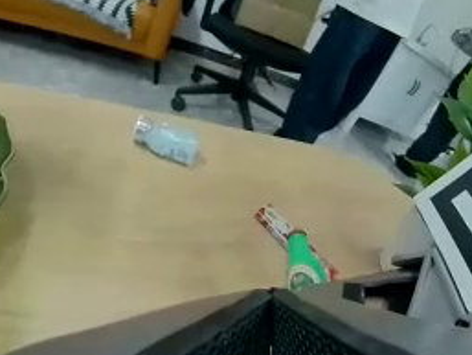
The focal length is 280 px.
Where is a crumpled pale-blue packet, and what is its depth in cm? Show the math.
Position in the image: (166, 140)
Edge pixels: (132, 132), (197, 151)
Size in the image = sqrt((197 - 132)^2 + (151 - 132)^2) = 68 px
Actual size: about 8.4 cm
Distance from the camera = focal length * actual size / size in the image = 280 * 8.4 / 68 = 34.6 cm
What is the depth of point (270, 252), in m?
0.298
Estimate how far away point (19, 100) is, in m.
0.286
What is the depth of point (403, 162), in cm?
200.6
